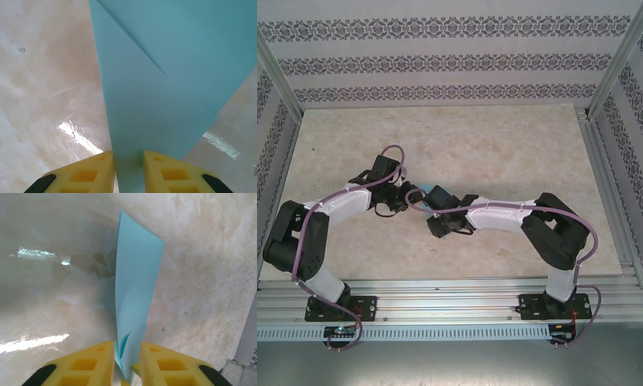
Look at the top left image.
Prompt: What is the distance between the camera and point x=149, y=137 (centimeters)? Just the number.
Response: 10.3

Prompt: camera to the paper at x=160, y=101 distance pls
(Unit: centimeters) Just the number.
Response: 10.1

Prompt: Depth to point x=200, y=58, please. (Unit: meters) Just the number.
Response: 0.097

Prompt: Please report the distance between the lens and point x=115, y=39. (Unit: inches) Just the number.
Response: 4.1

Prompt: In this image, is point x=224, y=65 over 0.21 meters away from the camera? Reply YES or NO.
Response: NO

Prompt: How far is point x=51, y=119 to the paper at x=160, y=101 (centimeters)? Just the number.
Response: 7.8

